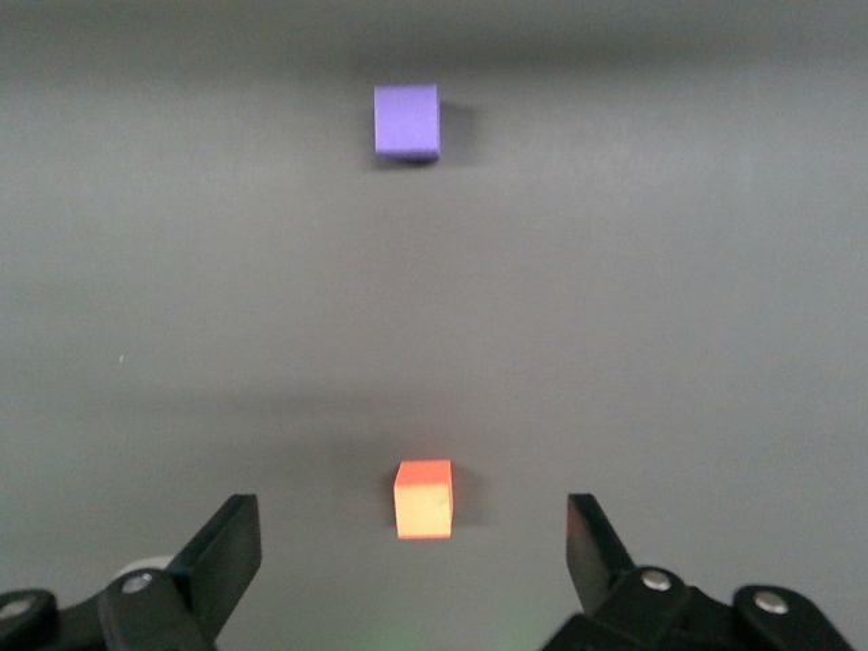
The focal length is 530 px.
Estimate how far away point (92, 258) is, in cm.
62.0
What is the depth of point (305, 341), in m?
0.620
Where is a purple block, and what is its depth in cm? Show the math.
Position in the image: (404, 109)
Opposite edges: (375, 123), (438, 123)
Apparent span = 438 − 375 = 63 px
Actual span ≈ 6.3 cm
Distance = focal length × actual span / apparent span = 530 × 6.3 / 63 = 53.0 cm
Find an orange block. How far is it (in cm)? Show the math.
Position in the image: (423, 482)
Opposite edges: (421, 460), (425, 537)
Apparent span = √((425 − 421)² + (537 − 460)²) = 77 px
Actual span ≈ 8.7 cm
Distance = focal length × actual span / apparent span = 530 × 8.7 / 77 = 59.9 cm
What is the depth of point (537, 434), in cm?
62.1
